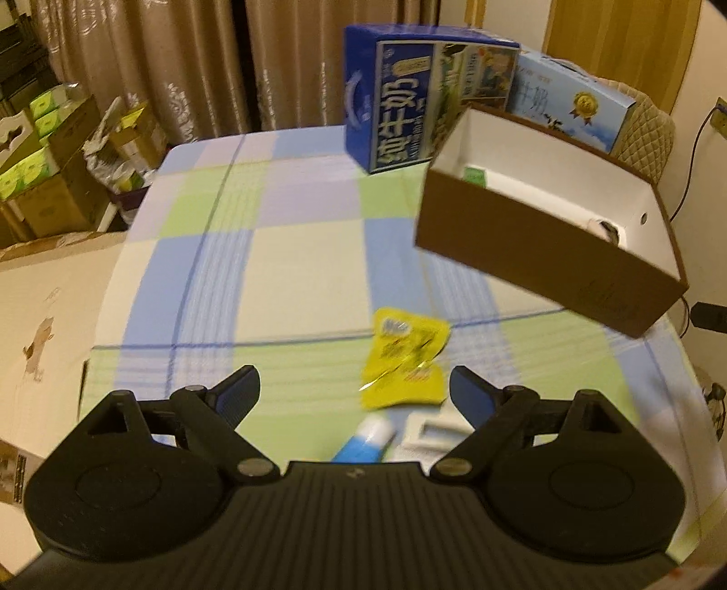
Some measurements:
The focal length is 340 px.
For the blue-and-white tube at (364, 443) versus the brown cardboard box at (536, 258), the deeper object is the brown cardboard box.
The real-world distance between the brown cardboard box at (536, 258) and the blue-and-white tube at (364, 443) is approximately 26.4 cm.
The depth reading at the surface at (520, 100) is 50.4 cm.
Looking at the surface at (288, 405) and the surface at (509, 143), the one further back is the surface at (509, 143).
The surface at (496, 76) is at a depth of 44.3 cm.
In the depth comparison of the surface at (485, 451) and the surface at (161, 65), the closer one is the surface at (485, 451).
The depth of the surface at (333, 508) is 4.9 cm.
